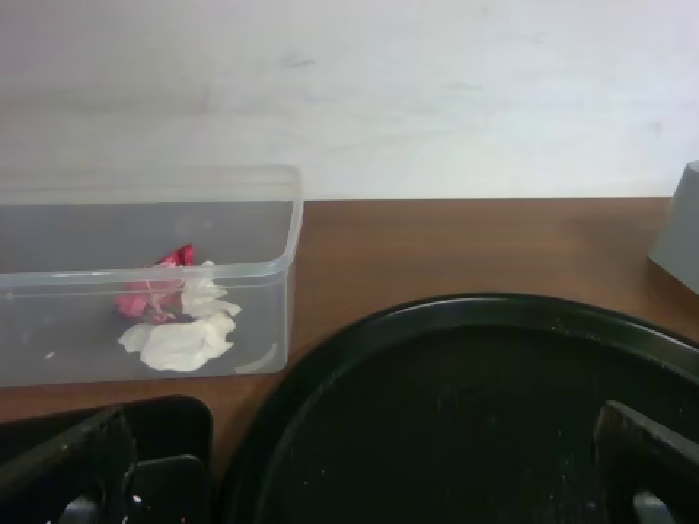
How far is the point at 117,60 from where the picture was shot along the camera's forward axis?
532 mm

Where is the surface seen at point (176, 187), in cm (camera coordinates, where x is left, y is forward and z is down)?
(21.8, 60.7, -9.5)

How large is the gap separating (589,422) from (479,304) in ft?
0.389

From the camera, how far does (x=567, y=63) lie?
1.795 feet

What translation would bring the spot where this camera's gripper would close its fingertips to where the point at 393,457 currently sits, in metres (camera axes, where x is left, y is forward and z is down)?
(-0.024, 0.182, 0.082)

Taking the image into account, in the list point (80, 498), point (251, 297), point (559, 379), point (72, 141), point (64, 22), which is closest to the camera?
point (80, 498)

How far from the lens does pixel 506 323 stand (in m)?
0.380

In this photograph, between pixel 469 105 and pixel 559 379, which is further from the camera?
pixel 469 105

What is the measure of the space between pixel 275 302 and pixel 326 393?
0.070m

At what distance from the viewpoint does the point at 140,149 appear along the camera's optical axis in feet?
1.912

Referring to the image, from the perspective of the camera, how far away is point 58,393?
32.9 centimetres

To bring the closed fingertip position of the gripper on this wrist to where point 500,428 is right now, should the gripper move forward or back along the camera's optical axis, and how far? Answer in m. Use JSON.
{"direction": "forward", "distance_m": 0.200}

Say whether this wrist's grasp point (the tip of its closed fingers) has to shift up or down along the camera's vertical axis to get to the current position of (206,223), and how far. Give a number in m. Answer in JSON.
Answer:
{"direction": "up", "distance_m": 0.071}

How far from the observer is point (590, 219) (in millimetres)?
573

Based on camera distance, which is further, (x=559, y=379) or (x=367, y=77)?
(x=367, y=77)

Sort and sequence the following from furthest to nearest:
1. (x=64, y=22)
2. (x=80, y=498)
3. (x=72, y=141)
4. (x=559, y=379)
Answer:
(x=72, y=141)
(x=64, y=22)
(x=559, y=379)
(x=80, y=498)

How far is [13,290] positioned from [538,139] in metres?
0.562

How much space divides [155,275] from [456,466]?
20.9 cm

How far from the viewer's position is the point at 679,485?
6.9cm

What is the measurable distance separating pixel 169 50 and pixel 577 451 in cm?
54.6

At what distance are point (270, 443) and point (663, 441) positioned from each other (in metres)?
0.232

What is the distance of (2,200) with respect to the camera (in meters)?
0.453

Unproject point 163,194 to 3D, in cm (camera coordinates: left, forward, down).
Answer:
(17.5, 45.5, -6.4)

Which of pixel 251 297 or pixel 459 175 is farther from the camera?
pixel 459 175

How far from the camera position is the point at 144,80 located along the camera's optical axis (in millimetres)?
544

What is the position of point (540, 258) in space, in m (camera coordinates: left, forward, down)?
(-0.202, 0.489, -0.004)

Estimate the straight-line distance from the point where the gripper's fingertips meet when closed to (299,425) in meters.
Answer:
0.209
